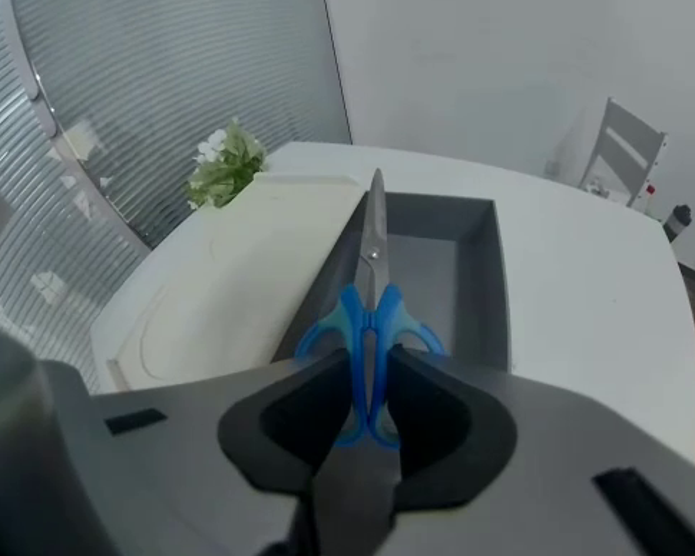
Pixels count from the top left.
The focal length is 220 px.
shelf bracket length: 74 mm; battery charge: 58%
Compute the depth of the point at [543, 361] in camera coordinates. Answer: ~0.141 metres
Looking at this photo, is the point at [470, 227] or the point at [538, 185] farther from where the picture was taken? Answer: The point at [538, 185]
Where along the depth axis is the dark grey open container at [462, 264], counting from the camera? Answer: ~0.197 metres
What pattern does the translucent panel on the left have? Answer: Fine parallel ridges
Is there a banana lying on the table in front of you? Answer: No, there's no banana on the table.
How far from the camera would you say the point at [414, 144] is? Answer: ~1.043 metres
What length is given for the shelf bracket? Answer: 74 mm
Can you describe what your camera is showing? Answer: My black gripper fingers are at a pair of blue-handled scissors over an open grey box on a white table, with a cream-coloured board or lid and a white-flowered plant to the left and a grey chair in the background.
